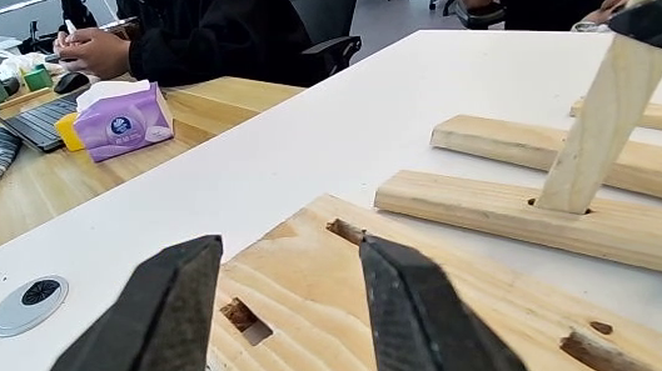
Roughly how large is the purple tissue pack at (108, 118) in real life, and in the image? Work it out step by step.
Actual size ≈ 12.3 cm
Edges: (75, 129), (164, 101)
Size in pixels = √((164 - 75)² + (129 - 101)²) = 93 px
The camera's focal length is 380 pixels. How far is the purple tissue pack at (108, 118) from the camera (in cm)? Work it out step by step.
Depth = focal length · actual size / size in pixels = 380 · 12.3 / 93 = 50.3 cm
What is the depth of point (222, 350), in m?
0.189
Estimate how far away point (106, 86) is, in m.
0.550
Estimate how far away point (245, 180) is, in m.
0.351
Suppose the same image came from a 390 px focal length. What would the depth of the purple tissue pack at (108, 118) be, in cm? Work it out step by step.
Depth = focal length · actual size / size in pixels = 390 · 12.3 / 93 = 51.6 cm
